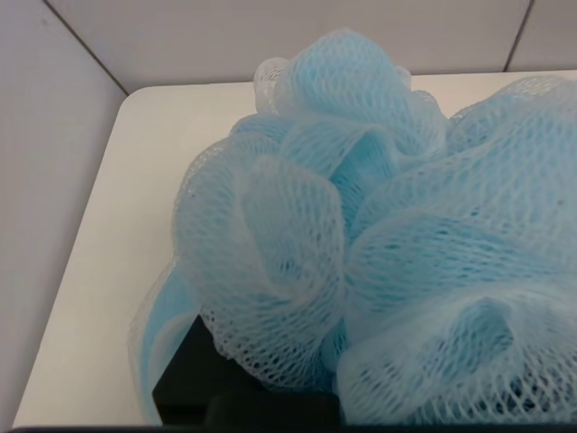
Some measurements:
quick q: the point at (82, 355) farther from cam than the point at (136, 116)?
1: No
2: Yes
1
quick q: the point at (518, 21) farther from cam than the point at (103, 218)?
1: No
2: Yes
1
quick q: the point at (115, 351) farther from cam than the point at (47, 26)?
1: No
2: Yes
1
